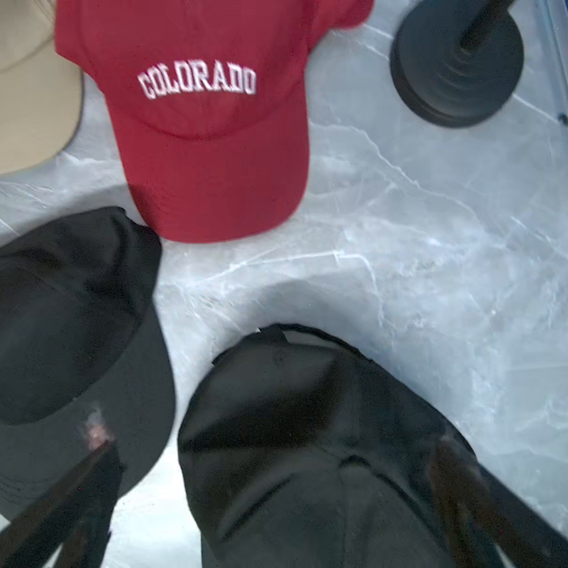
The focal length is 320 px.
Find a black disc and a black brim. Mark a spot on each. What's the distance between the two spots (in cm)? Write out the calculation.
Black disc: at (455, 85), depth ≈ 27.4 cm
Black brim: at (16, 458), depth ≈ 25.3 cm
Offset across the image ≈ 46.1 cm
Depth offset = 27.4 − 25.3 = 2.1 cm
Total distance = √(offset across the image² + depth offset²) = √(46.1² + 2.1²) = 46.1 cm
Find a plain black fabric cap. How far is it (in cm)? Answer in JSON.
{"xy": [306, 434], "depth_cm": 17.1}
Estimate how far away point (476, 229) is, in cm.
28.4
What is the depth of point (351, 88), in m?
0.29
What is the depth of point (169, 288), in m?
0.28
